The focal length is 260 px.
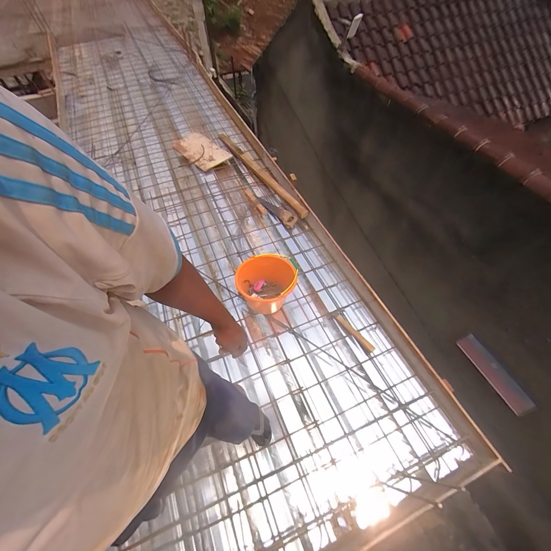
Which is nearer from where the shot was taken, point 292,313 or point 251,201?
point 292,313

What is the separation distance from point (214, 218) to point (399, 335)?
139.9cm

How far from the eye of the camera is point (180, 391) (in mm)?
418

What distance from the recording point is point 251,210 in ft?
6.34

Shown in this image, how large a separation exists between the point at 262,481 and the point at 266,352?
1.795ft

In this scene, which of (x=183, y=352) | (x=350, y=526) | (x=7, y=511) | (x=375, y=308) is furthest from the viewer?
(x=375, y=308)

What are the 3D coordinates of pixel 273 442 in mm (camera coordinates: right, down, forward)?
(-10, 729, 1112)

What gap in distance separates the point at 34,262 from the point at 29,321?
0.109 feet

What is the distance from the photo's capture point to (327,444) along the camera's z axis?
109.5 cm

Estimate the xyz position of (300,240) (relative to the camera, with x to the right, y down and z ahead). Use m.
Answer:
(0.177, -0.259, 1.871)

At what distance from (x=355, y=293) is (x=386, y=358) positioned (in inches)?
15.17

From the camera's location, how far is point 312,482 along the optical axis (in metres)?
1.03

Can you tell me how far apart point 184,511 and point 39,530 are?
1.11 m

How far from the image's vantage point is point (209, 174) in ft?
6.91

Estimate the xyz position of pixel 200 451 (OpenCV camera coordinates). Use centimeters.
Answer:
(-34.4, 79.6, 114.2)

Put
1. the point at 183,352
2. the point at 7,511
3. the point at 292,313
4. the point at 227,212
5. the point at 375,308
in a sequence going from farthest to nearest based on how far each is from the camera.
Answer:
the point at 227,212 → the point at 292,313 → the point at 375,308 → the point at 183,352 → the point at 7,511

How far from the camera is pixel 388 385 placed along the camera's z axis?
122.2cm

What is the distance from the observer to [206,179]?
2.08 metres

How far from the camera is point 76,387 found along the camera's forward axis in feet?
0.55

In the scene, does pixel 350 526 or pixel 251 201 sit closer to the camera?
pixel 350 526

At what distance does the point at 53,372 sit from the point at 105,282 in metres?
0.07

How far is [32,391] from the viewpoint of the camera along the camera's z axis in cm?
14.6

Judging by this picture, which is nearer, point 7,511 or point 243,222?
point 7,511
